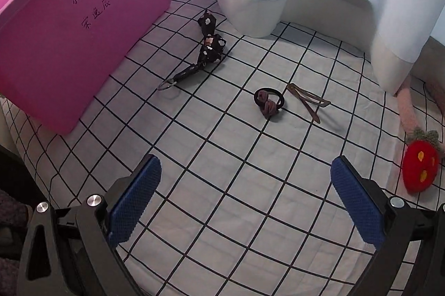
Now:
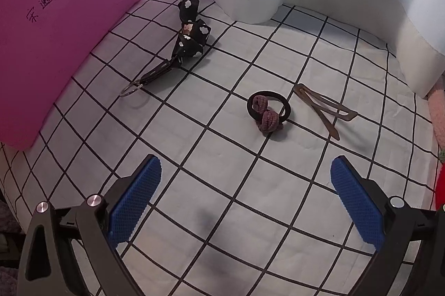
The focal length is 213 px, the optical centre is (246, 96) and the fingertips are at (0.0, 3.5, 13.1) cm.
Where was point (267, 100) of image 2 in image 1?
[268, 94]
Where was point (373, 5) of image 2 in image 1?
[352, 22]
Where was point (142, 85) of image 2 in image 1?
[176, 82]
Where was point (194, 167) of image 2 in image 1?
[217, 139]
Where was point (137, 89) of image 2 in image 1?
[171, 85]
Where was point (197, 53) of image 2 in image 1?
[216, 59]
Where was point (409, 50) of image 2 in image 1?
[379, 57]
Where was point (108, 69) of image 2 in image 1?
[143, 70]
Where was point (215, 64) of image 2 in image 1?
[229, 68]
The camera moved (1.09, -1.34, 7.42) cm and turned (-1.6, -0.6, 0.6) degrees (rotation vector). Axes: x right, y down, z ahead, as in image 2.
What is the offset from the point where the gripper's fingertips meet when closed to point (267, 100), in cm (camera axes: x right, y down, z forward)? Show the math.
Same point in image 1: (268, 94)
Lens distortion: too large to triangulate
Estimated depth ≈ 17.1 cm
Right of the camera = (x - centre x) * depth / focal length = (267 - 246) * 17.1 / 213 = 1.7 cm
Down from the camera = (y - centre y) * depth / focal length = (100 - 96) * 17.1 / 213 = 0.3 cm
From the fingertips = (right, down, depth) - fingertips = (1.7, 0.3, 17.1) - (0.0, 3.5, 13.1) = (1.7, -3.2, 4.0) cm
If I closed now, would that point be between the fingertips? no
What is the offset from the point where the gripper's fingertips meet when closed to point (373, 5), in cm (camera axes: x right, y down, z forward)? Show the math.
Same point in image 1: (352, 22)
Lens distortion: too large to triangulate
Estimated depth ≈ 22.0 cm
Right of the camera ≈ 16.3 cm
Down from the camera ≈ -11.7 cm
From the fingertips = (right, down, depth) - fingertips = (16.3, -11.7, 22.0) - (0.0, 3.5, 13.1) = (16.3, -15.2, 8.9) cm
If I closed now, would that point be between the fingertips? no
